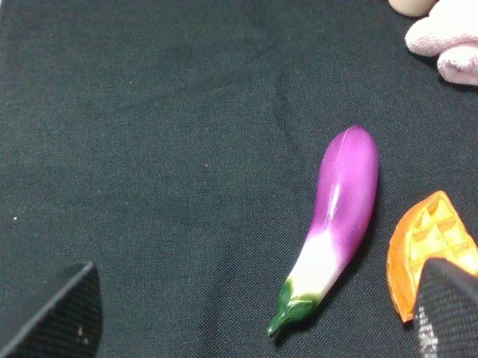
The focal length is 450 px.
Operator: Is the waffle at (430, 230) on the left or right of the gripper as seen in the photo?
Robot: right
